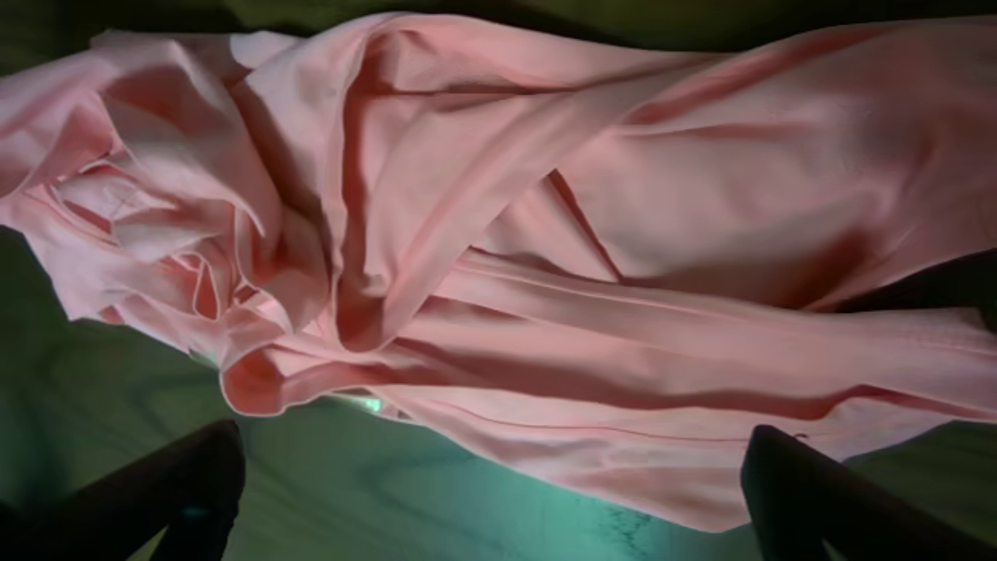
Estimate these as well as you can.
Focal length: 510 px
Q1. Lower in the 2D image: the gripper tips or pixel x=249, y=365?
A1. In the 2D image, the gripper tips appear lower than pixel x=249, y=365.

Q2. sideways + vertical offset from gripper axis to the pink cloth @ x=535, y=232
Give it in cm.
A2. Move the gripper 1.6 centimeters right and 0.4 centimeters up.

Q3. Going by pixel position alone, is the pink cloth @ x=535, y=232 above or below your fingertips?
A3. In the picture, the pink cloth @ x=535, y=232 is above the fingertips.

